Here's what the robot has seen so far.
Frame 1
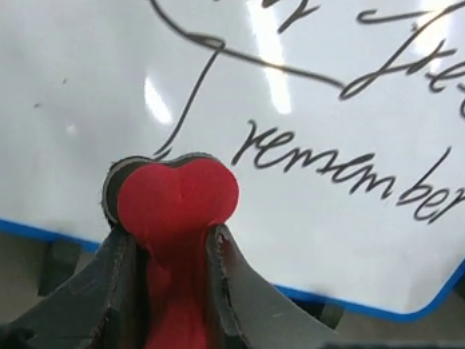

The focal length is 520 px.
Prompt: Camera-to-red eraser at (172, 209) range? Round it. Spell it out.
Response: thirteen centimetres

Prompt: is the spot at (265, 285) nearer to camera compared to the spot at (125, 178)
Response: yes

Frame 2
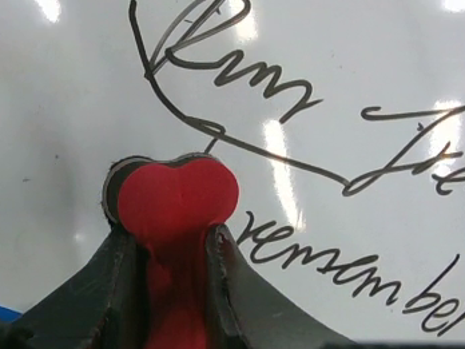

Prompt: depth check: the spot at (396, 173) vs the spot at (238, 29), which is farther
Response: the spot at (396, 173)

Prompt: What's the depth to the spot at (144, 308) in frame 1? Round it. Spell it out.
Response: thirteen centimetres

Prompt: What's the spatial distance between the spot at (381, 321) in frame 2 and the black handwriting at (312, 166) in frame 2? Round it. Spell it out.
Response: nine centimetres

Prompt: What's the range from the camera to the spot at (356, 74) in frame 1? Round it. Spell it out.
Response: twenty-three centimetres

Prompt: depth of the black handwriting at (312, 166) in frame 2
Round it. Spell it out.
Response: twenty-two centimetres

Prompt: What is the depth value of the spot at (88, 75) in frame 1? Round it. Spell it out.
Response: twenty centimetres

